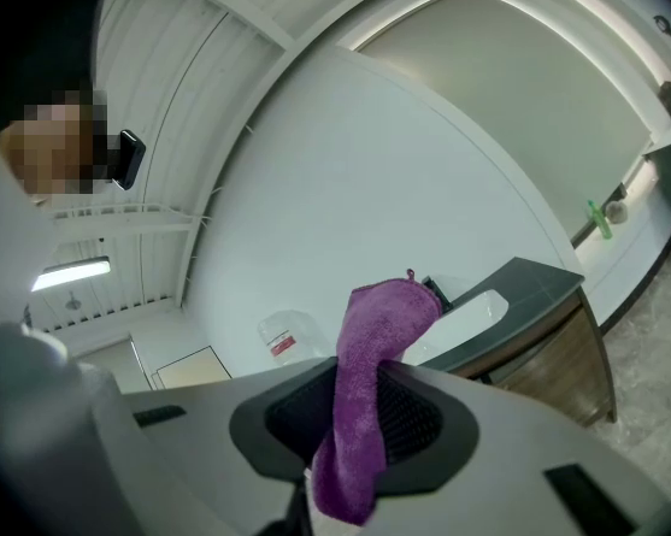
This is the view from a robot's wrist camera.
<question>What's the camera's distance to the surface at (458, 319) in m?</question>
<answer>0.70 m</answer>
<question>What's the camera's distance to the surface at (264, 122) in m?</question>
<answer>1.36 m</answer>
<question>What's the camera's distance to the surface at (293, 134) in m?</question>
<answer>1.21 m</answer>
